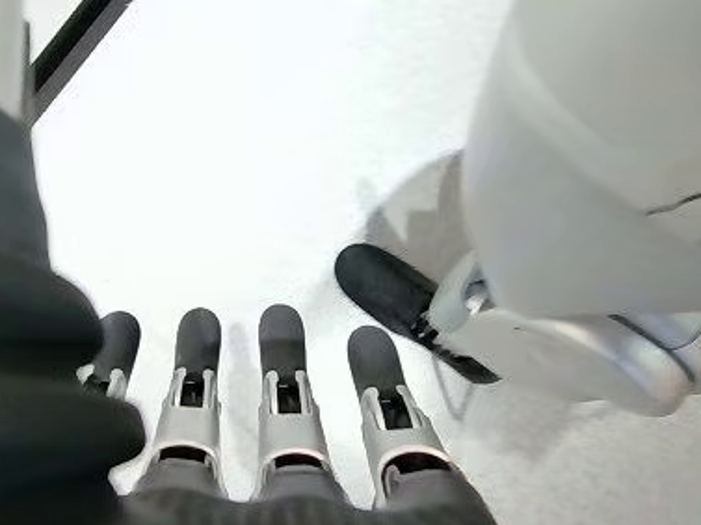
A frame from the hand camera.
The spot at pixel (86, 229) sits 59.2 centimeters from the camera.
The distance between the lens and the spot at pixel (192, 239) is 60.9 centimeters.
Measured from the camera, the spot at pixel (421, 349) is 59.0 centimeters away.
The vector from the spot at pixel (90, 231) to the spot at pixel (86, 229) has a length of 0.5 centimeters.
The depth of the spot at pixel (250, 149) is 61.7 centimeters.
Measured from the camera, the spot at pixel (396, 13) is 62.4 centimeters away.
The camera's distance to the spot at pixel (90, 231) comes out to 59.2 centimeters.
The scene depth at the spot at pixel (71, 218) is 59.1 centimeters.
